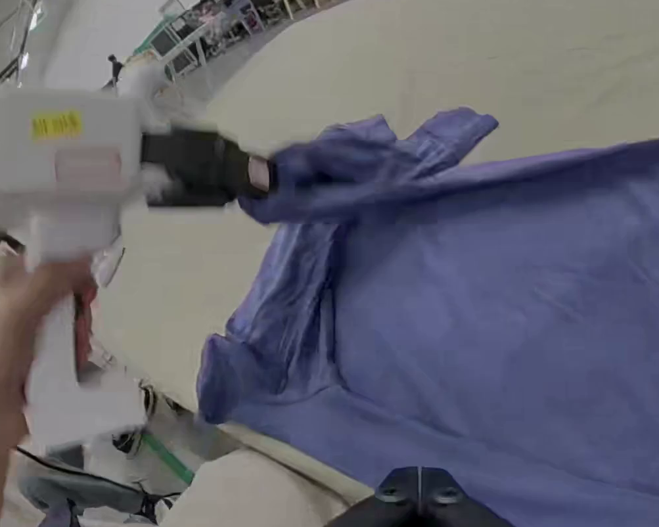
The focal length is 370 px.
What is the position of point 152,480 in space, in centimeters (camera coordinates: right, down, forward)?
(-63.2, 68.0, 103.4)

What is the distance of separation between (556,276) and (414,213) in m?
0.155

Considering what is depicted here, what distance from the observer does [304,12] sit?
15.845 ft

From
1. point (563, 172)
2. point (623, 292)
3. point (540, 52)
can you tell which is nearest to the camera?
point (623, 292)

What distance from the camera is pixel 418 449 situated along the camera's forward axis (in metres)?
0.232

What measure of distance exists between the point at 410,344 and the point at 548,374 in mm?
108

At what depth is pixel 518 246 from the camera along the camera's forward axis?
28.0 centimetres

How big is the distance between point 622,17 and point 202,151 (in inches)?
25.88

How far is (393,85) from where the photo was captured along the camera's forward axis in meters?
0.574

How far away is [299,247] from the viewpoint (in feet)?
1.238

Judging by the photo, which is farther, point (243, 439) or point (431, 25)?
point (431, 25)

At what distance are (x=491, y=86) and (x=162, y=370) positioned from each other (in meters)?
0.590

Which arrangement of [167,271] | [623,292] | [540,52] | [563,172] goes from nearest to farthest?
[623,292], [563,172], [540,52], [167,271]

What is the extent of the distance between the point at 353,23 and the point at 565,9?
2.199 feet

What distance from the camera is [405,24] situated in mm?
767

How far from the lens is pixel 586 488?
0.156 metres

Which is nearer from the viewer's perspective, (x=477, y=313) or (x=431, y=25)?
(x=477, y=313)

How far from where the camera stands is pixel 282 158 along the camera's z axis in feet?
1.072

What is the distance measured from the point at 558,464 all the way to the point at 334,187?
0.292 meters

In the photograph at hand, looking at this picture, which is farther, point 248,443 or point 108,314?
point 108,314

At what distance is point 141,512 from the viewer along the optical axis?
0.869m

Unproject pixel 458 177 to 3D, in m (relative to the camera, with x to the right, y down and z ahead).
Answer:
(0.121, -0.086, 0.340)

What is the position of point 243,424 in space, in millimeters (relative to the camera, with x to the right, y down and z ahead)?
(-86, 146, 326)
